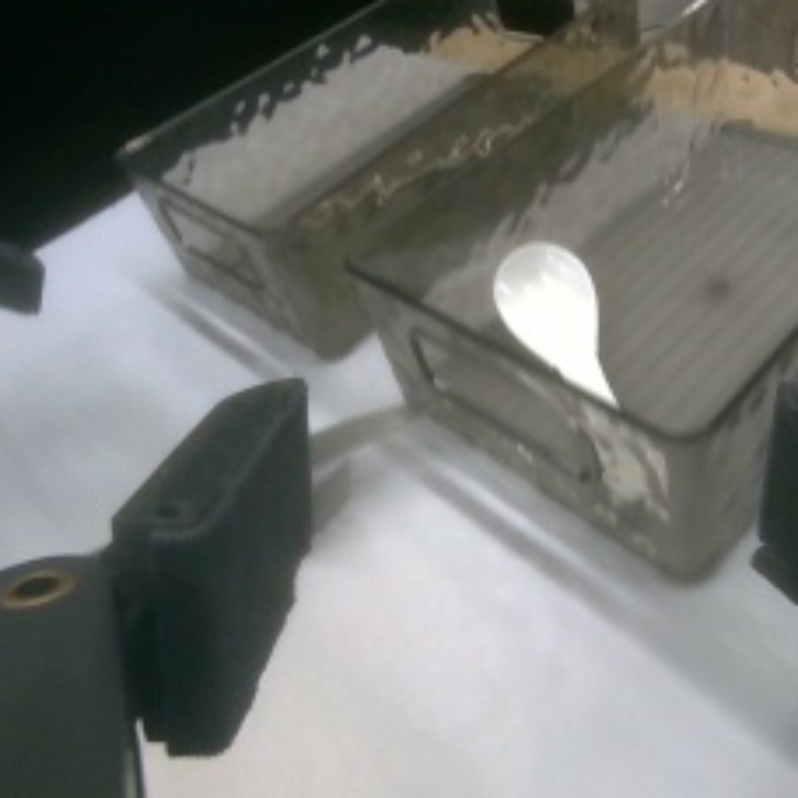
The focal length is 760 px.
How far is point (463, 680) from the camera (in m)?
0.238
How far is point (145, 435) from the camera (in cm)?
35.2
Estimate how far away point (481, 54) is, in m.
0.535
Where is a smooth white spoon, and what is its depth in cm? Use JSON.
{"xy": [544, 281], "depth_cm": 33.0}
